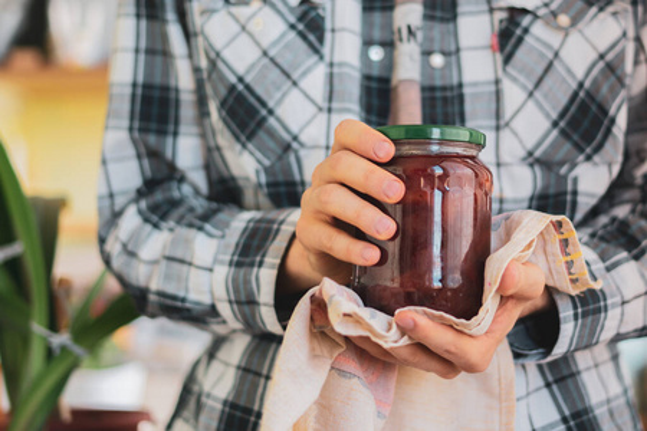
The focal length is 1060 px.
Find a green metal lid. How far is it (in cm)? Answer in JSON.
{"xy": [433, 132], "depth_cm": 67.1}
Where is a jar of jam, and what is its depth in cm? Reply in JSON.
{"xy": [433, 224], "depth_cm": 67.9}
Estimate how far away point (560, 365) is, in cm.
90.7
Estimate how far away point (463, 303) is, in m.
0.694
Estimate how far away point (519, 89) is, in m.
0.935
